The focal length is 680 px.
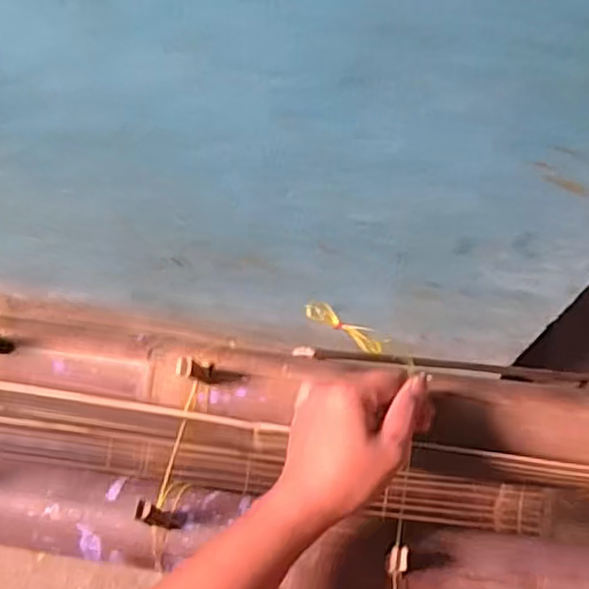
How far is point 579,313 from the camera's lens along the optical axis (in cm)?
182.6

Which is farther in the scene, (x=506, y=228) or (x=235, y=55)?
(x=506, y=228)

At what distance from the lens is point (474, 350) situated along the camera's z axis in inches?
47.93

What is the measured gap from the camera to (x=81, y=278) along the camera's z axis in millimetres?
1355

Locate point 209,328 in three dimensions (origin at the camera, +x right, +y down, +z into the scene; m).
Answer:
(-0.173, 0.078, 1.479)

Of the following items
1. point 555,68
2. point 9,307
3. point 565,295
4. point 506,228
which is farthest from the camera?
point 9,307

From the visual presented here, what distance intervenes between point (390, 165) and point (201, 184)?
0.904 feet

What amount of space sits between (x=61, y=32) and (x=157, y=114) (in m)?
0.140

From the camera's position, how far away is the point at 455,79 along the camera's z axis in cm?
57.2

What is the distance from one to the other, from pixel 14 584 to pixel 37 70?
107.6cm

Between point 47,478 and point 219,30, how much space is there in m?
0.398

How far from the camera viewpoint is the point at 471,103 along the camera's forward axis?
0.596 metres

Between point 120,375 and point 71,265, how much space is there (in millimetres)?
811

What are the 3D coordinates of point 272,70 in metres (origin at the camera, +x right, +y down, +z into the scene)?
(-0.015, -0.194, 0.627)

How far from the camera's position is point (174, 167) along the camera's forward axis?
0.900 meters

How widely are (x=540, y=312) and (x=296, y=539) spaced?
0.666 meters

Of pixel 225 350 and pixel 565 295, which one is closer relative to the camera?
pixel 225 350

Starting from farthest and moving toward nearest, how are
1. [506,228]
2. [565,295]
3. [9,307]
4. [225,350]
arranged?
[9,307] > [565,295] > [506,228] > [225,350]

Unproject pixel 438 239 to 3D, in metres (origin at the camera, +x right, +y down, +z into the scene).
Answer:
(0.183, -0.067, 0.850)

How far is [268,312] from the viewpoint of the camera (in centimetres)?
134.4

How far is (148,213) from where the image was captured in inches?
41.45

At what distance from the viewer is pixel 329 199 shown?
0.842m
